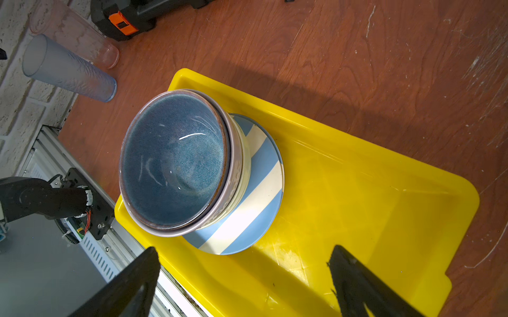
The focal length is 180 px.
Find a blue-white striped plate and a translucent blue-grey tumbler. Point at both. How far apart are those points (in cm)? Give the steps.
Blue-white striped plate: at (230, 236), depth ≈ 26.5 cm
Translucent blue-grey tumbler: at (51, 64), depth ≈ 34.4 cm
Difference across the image ≈ 44.8 cm
Depth difference = 34.4 − 26.5 = 7.9 cm
Straight-line distance = √(difference across the image² + depth difference²) = √(44.8² + 7.9²) = 45.5 cm
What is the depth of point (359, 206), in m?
0.253
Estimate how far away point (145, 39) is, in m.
0.454
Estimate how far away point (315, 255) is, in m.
0.263
